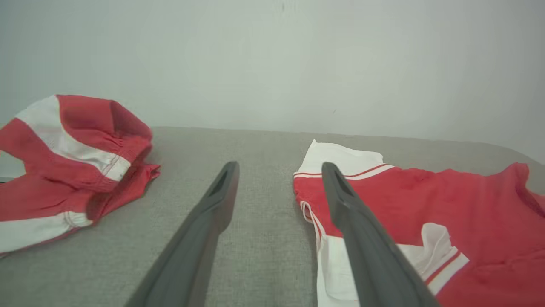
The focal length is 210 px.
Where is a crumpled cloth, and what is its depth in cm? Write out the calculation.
Position in the image: (72, 171)
Endpoints: (44, 98), (86, 226)
Size in the image = √((86 - 44)² + (226 - 98)²) = 135 px
Physical size ≈ 13.1 cm
Distance from the camera = focal length · physical size / size in the image = 210 · 13.1 / 135 = 20.4 cm
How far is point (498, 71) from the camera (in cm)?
60.0
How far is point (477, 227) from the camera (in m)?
0.23
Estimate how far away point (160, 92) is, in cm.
55.0
